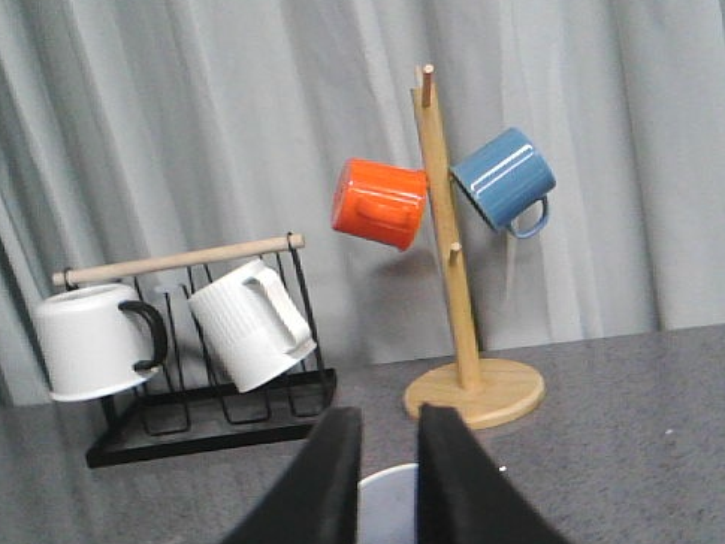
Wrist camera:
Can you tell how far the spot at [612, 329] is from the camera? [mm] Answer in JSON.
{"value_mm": 780}
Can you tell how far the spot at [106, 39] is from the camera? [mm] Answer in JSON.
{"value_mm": 813}
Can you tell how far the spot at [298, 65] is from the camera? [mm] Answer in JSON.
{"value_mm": 785}
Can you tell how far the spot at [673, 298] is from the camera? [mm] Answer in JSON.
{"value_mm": 743}
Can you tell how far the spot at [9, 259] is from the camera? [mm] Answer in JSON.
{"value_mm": 903}
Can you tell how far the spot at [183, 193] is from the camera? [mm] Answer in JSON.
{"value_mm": 856}
